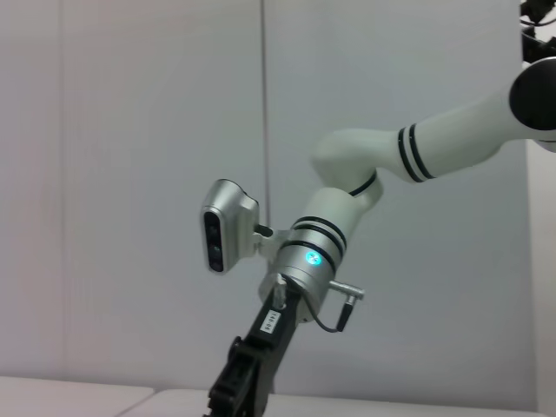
Prompt: Where along the depth axis is point (271, 94), counting from the camera (cm)? Reply in plain English.
Response: Close to 83.7 centimetres.

Prompt: depth from camera for point (354, 354)
Answer in cm. Reply in plain English.
Response: I'd estimate 79.5 centimetres.

Prompt: If I'm looking through this camera, how far away is point (230, 56) (cm)? Reply in plain English.
Response: 86.3 centimetres from the camera.

Prompt: depth from camera for point (436, 184)
Answer in cm. Reply in plain English.
Response: Close to 76.8 centimetres.

Prompt: i need the depth for point (16, 215)
Answer in cm. Reply in plain English.
Response: About 94.5 centimetres.

Prompt: From this vantage point, how far off is point (182, 108) (cm)? Reply in plain English.
Response: Its depth is about 88.1 centimetres.

